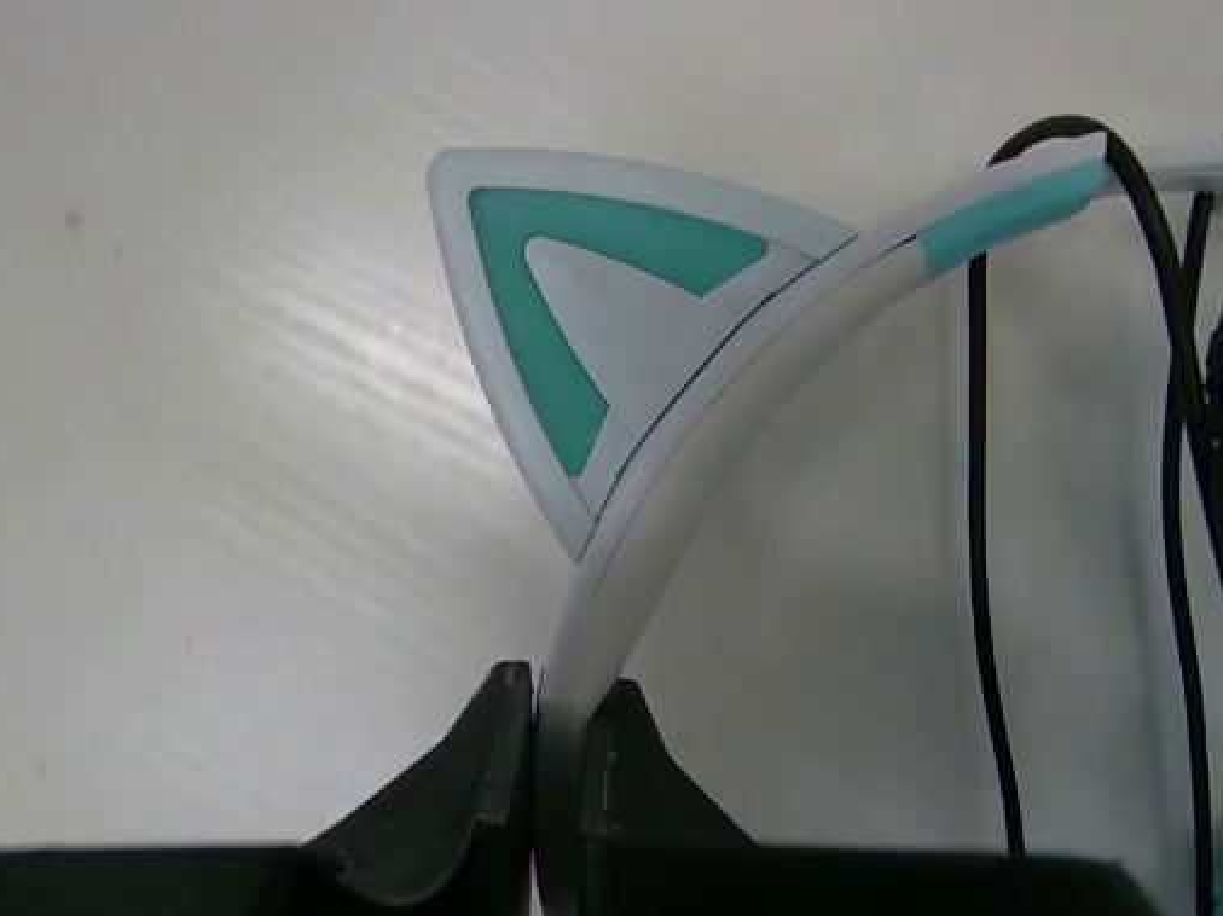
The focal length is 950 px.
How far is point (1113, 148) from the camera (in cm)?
11.5
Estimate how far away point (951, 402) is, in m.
0.170
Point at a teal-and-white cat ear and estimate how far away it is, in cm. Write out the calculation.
Pixel: (603, 274)
Edge pixels: (439, 157), (694, 376)
Apparent size = sqrt((694 - 439)**2 + (376 - 157)**2) = 336 px
True size ~ 4.1 cm
Distance = focal length * true size / apparent size = 950 * 4.1 / 336 = 11.6 cm
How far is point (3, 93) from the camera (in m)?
0.167
